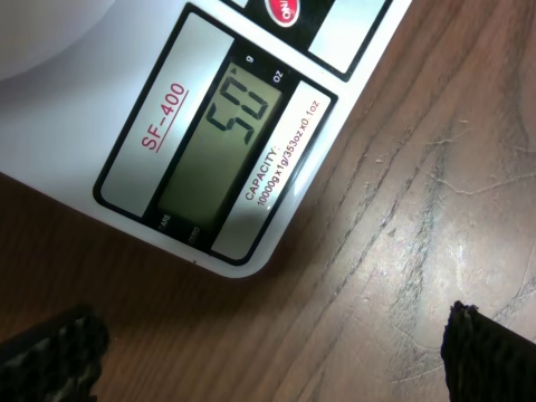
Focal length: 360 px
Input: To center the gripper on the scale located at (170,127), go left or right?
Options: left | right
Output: left
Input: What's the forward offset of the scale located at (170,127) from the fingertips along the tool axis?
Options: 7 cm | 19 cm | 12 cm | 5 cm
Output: 5 cm
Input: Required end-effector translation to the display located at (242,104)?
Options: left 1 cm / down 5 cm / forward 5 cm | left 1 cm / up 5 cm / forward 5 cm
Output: left 1 cm / up 5 cm / forward 5 cm
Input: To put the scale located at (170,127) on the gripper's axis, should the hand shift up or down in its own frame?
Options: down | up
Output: up
